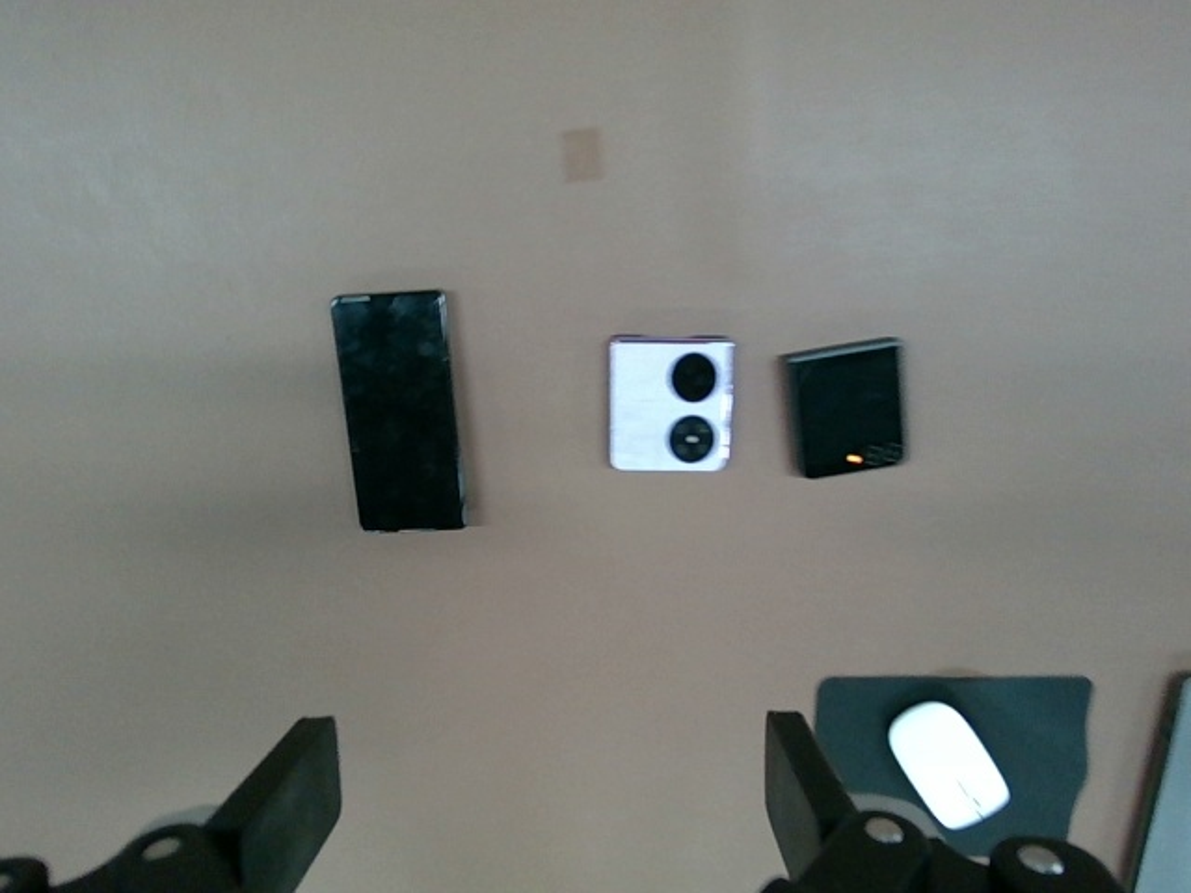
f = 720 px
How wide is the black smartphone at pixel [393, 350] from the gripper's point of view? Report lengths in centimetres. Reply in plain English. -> The black smartphone at pixel [393, 350]: about 7.1 cm.
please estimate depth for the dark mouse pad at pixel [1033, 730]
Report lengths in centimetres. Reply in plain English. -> Maybe 53.2 cm.
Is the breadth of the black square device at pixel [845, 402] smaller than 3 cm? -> no
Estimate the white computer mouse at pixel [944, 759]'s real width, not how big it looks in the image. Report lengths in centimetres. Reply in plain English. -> Maybe 5.7 cm.
